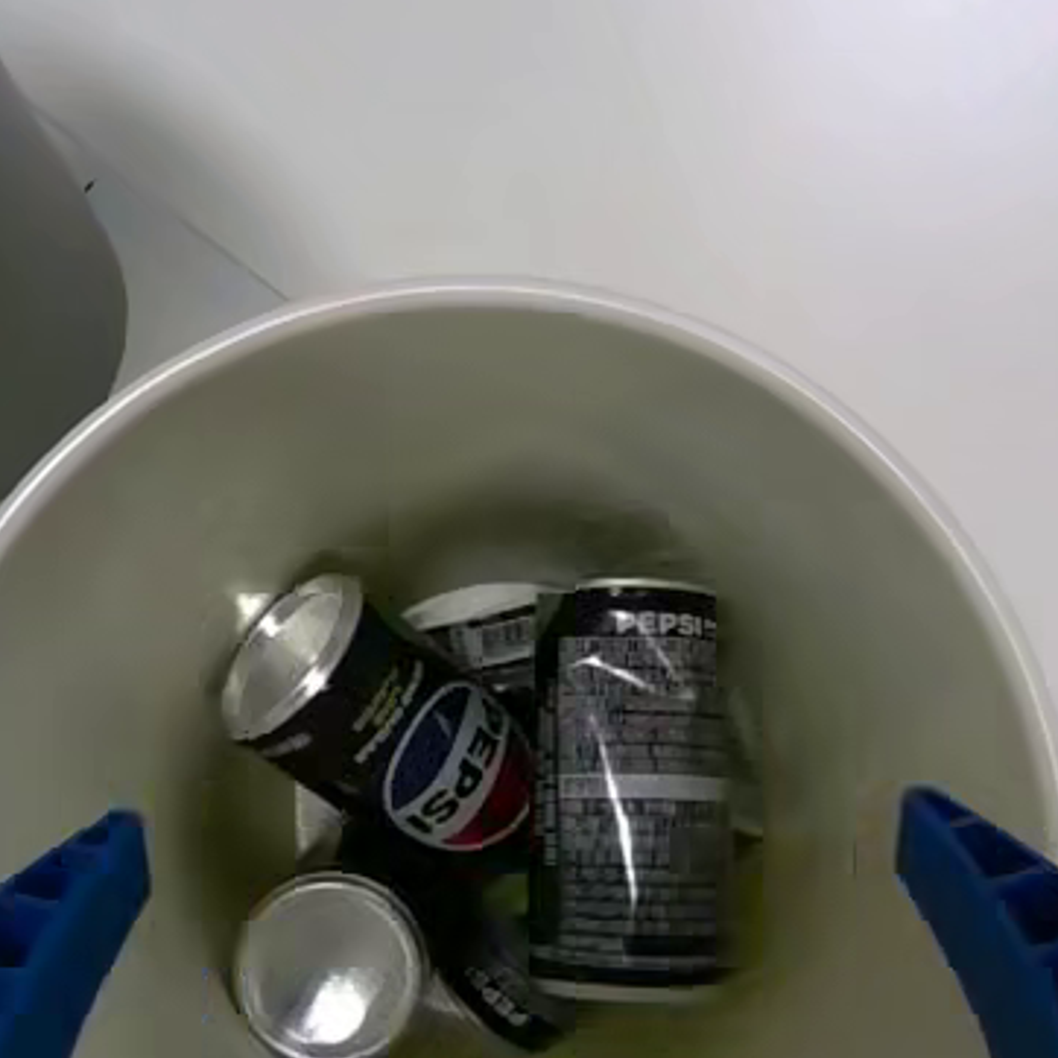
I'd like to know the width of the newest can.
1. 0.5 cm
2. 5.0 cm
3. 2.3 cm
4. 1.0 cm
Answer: 2.
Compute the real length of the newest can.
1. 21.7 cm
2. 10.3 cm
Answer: 2.
